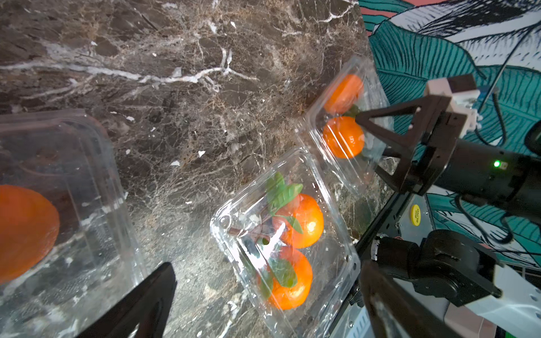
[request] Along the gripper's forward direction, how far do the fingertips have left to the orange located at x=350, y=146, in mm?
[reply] 184 mm or so.
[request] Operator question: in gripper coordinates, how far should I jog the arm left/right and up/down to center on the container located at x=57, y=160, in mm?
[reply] It's 162 mm left and 24 mm up in the gripper's frame.
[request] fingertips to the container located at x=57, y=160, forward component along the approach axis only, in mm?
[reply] Estimated 70 mm.
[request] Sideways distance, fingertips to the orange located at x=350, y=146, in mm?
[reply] 118 mm right, more or less.
